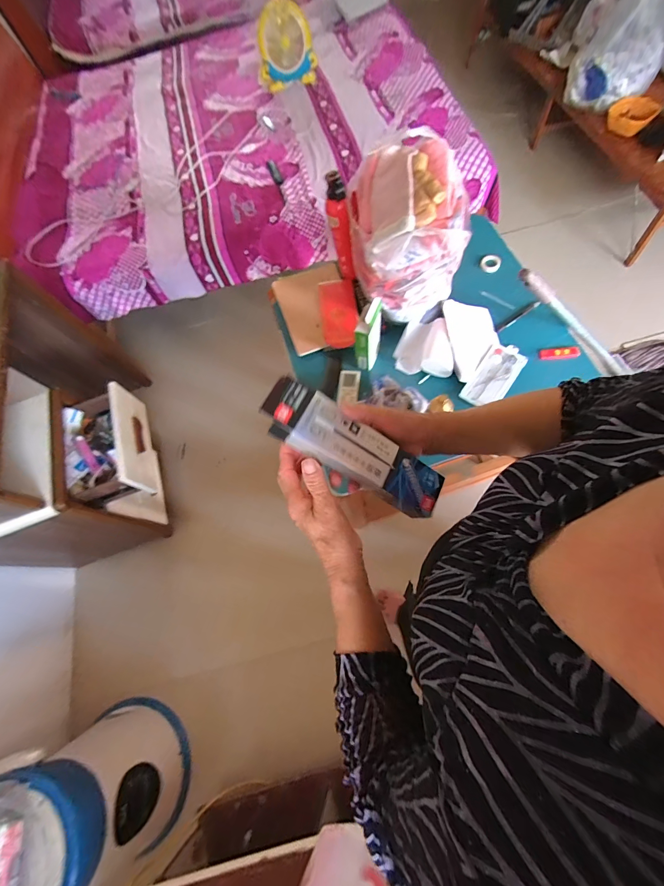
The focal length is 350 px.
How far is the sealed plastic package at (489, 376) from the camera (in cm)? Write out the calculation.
Edges: (514, 347), (472, 406)
True span: about 17.0 cm
Span in pixels = sqrt((514 - 472)^2 + (406 - 347)^2) = 72 px
Depth = focal length * true span / span in pixels = 350 * 17.0 / 72 = 82.6 cm
